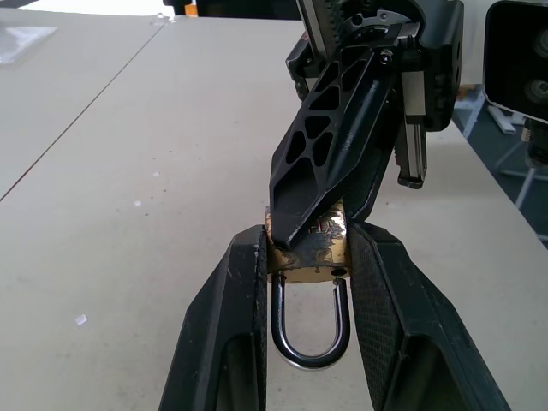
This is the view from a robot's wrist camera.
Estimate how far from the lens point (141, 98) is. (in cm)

35.6

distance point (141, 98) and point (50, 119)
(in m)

0.088

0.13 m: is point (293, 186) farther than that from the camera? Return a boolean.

false

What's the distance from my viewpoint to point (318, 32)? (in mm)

115

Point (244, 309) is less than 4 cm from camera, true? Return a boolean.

false

